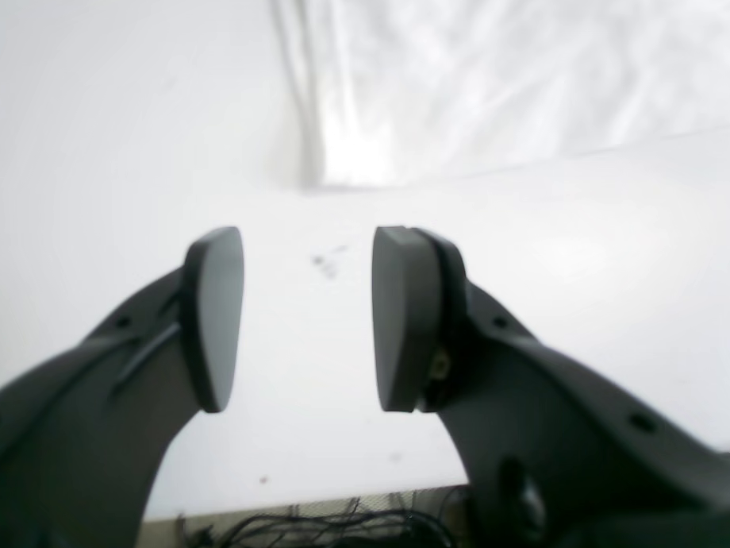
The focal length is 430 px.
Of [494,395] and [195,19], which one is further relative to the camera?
[195,19]

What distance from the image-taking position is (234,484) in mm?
168

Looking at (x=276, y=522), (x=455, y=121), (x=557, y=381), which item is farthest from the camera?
(x=455, y=121)

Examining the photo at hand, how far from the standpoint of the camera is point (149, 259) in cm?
18.6

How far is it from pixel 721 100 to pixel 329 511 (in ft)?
0.86

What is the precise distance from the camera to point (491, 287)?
0.642 feet

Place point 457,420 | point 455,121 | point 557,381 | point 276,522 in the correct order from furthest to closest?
point 455,121
point 276,522
point 457,420
point 557,381

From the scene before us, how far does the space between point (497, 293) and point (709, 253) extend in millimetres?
96

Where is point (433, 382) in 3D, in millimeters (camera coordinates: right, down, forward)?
(14, 22, 89)

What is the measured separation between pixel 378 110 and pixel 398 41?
0.04 meters

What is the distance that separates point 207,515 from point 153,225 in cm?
12.7

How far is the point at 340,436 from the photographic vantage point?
17.5 cm

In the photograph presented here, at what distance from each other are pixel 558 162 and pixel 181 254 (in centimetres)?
17.9

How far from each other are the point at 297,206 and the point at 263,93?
6.2cm

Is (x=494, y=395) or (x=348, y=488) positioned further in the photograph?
(x=348, y=488)

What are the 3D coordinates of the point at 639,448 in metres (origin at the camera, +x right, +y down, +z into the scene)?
(0.034, 0.022, 0.056)

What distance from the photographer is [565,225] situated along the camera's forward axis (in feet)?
0.67

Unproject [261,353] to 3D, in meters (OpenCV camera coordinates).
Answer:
(-0.045, 0.034, 0.180)

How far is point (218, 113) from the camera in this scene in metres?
0.20

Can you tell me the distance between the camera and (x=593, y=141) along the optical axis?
216 millimetres

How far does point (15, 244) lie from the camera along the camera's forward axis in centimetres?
18.4

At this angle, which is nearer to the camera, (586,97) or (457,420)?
(457,420)

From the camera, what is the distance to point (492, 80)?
220 mm
